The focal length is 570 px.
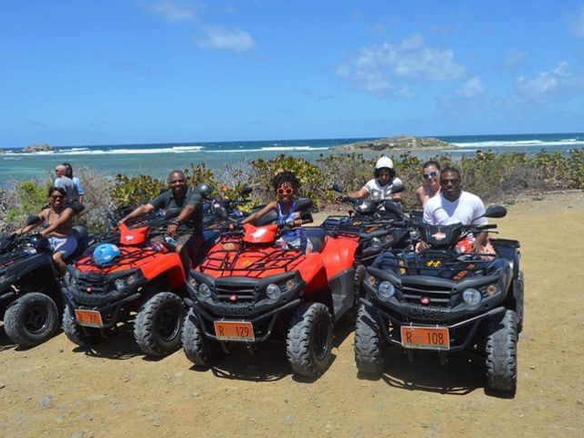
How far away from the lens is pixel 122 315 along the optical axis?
600 centimetres

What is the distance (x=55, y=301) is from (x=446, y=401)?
15.6 ft

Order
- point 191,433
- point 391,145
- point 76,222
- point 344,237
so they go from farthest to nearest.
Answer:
point 391,145, point 76,222, point 344,237, point 191,433

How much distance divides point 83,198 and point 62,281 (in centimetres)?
622

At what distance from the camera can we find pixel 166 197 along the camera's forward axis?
717 centimetres

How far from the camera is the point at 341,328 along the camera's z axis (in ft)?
21.3

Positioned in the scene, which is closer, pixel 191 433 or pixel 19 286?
pixel 191 433

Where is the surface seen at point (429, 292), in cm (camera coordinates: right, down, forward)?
(107, 57, 446)

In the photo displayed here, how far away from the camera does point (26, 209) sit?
12.2 metres

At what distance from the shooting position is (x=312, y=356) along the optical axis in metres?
4.97

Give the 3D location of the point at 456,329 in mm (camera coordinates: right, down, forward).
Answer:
(1310, 882, 4553)

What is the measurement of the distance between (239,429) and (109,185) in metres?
10.8

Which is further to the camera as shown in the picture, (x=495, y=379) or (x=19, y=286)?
(x=19, y=286)

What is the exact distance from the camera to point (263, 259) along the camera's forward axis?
5.32m

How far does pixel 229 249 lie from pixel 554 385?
3125mm

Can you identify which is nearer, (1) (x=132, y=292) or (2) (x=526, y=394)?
(2) (x=526, y=394)

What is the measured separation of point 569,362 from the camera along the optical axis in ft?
17.0

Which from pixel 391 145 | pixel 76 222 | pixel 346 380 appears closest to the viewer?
pixel 346 380

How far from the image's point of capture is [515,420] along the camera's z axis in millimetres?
4194

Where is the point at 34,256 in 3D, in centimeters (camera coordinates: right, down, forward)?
(-298, 44, 662)

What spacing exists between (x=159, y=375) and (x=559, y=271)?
19.9ft

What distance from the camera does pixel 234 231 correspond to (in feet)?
20.1

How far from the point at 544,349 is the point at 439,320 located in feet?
5.93
